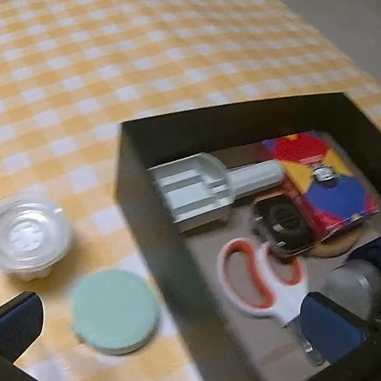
Prompt: How wide is the mint round lid near (114, 311), so I know how far to open the claw?
a) 0.051 m b) 0.027 m
Response: a) 0.051 m

Prompt: Guess how far the smartwatch near (282, 225) is from the lens.
a) 0.902 m b) 0.262 m c) 0.395 m d) 0.597 m
Response: b) 0.262 m

